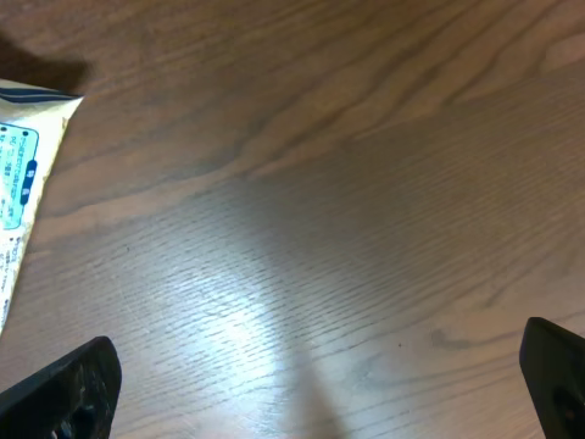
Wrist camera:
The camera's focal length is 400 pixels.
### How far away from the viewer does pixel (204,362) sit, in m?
0.310 m.

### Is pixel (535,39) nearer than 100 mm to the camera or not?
No.

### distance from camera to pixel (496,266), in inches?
12.6 in.

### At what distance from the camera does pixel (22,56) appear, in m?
0.228 m.

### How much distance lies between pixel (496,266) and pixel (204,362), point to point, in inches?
9.8 in.

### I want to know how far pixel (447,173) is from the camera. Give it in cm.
28.8 cm.

